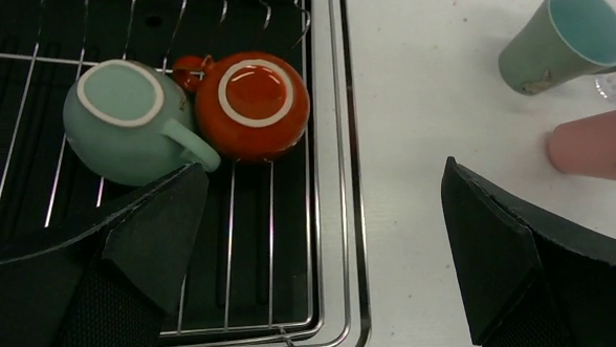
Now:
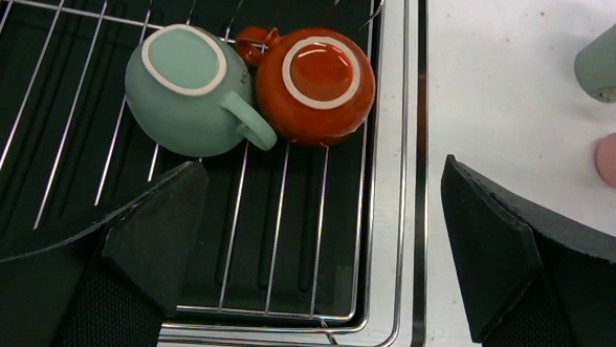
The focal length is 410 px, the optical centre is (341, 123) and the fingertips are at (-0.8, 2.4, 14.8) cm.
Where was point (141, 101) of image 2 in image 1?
[82, 137]
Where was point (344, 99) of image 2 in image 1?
[280, 115]
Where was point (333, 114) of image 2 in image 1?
[272, 131]
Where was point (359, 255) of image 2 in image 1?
[311, 261]
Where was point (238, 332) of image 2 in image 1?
out of view
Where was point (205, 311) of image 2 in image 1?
[165, 336]
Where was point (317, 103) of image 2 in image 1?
[256, 122]
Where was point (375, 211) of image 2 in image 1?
[321, 218]
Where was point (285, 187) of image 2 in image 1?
[234, 204]
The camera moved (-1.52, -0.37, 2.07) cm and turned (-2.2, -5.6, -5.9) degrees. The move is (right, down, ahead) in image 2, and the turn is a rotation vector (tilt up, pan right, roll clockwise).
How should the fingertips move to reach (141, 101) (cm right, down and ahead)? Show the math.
Same point in image 1: (82, 137)
Lens distortion: small
With the camera's turn undone = (82, 137) rotated by (2.2, 5.6, 5.9) degrees = (135, 98)
Parallax in x = 135 - 141 = -6 px, too small to triangulate
Depth by eye ≈ 25.0 cm
Right of the camera = (x - centre x) · depth / focal length = (141 - 341) · 25.0 / 410 = -12.2 cm
Down from the camera = (y - centre y) · depth / focal length = (101 - 123) · 25.0 / 410 = -1.3 cm
From the fingertips = (right, down, depth) - fingertips = (-12.2, -1.3, 25.0) - (-0.8, 2.4, 14.8) = (-11.4, -3.7, 10.2) cm
If I closed now, would that point be between the fingertips? no
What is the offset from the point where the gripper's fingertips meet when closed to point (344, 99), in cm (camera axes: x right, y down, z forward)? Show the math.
Same point in image 1: (280, 115)
Lens distortion: small
With the camera's turn undone = (280, 115) rotated by (2.2, 5.6, 5.9) degrees = (322, 95)
Parallax in x = 322 - 344 = -22 px
Pixels from centre = 322 - 341 = -19 px
Depth = (focal length · move right - pixels from centre · move ahead) / parallax = (410 · (-1.52) - (-19) · 2.07) / (-22) = (-623.2 - (-39.33)) / (-22) = -583.87 / (-22) = 26.5 cm
Right of the camera = (x - centre x) · depth / focal length = (344 - 341) · 26.5 / 410 = 0.2 cm
Down from the camera = (y - centre y) · depth / focal length = (99 - 123) · 26.5 / 410 = -1.6 cm
From the fingertips = (right, down, depth) - fingertips = (0.2, -1.6, 26.5) - (-0.8, 2.4, 14.8) = (1.0, -4.0, 11.7) cm
If I closed now, would that point be between the fingertips? no
